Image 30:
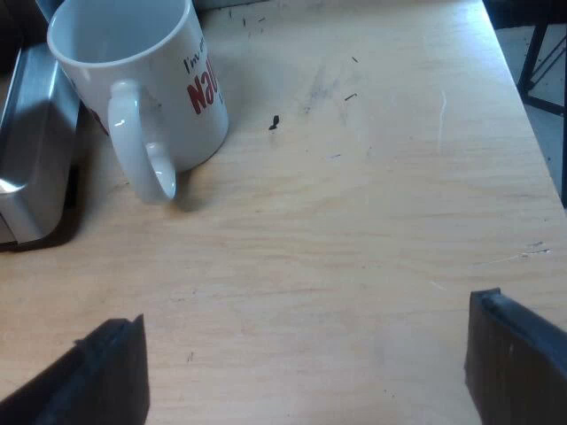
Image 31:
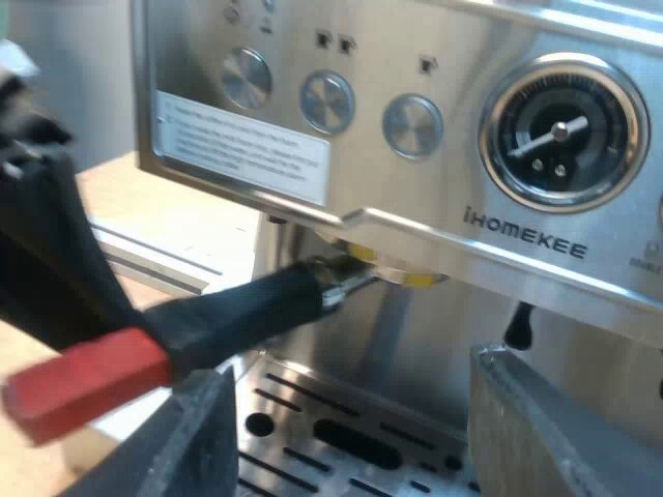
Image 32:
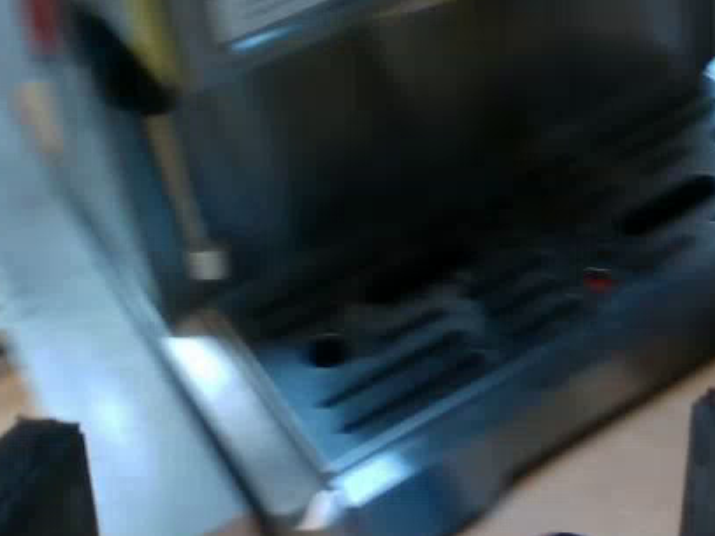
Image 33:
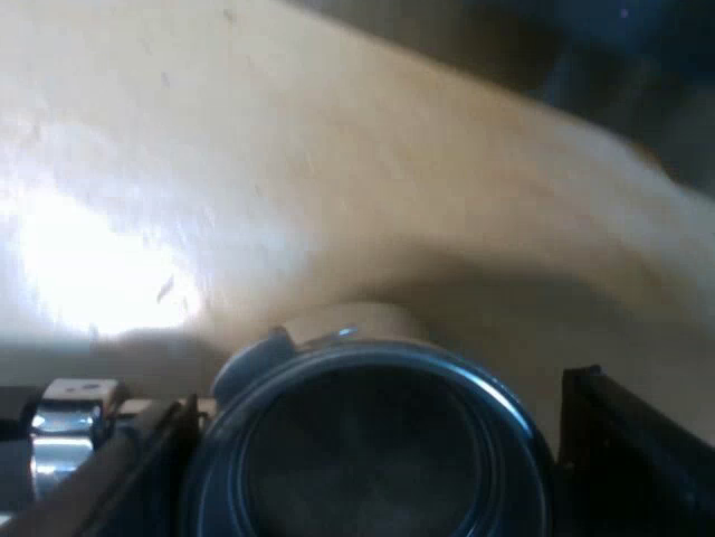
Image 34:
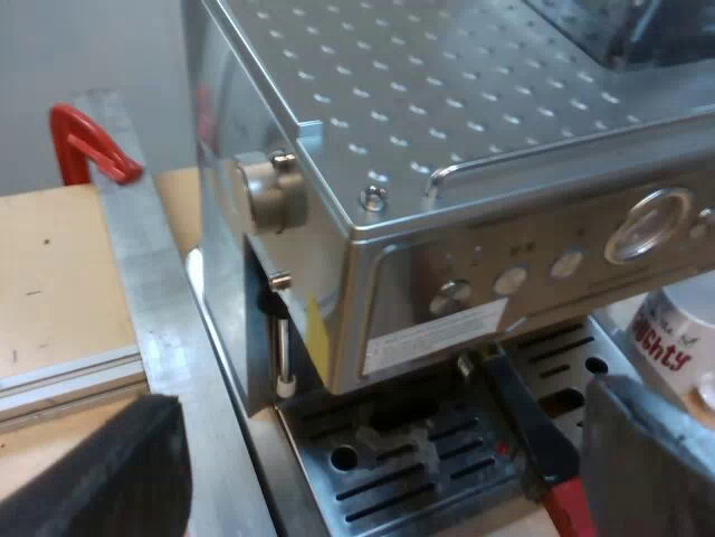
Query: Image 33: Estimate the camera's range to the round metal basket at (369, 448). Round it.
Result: 13 cm
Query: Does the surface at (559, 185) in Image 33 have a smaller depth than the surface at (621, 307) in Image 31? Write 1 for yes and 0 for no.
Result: 1
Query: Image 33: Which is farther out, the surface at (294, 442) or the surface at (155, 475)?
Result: the surface at (294, 442)
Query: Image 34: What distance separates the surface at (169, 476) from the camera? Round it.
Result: 11 cm
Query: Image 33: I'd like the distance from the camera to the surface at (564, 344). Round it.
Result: 15 cm
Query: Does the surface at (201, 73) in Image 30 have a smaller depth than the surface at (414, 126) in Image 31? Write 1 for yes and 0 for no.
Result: 0
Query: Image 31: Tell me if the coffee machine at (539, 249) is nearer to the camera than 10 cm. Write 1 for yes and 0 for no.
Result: 0
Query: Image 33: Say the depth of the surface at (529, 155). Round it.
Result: 14 cm
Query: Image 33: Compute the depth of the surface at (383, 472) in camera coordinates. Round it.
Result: 13 cm
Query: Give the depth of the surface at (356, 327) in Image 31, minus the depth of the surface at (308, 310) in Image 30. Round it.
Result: 9 cm
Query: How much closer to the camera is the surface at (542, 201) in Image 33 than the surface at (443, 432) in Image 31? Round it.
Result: 25 cm
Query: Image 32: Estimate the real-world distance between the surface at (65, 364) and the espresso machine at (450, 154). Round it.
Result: 20 cm
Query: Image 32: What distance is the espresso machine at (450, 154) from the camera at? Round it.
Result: 50 cm
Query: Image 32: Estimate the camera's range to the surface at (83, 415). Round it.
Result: 44 cm
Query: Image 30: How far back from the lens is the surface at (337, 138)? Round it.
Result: 36 cm
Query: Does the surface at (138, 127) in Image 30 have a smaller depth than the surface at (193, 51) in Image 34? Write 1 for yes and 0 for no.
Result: 1
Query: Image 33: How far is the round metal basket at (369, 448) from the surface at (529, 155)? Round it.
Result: 7 cm
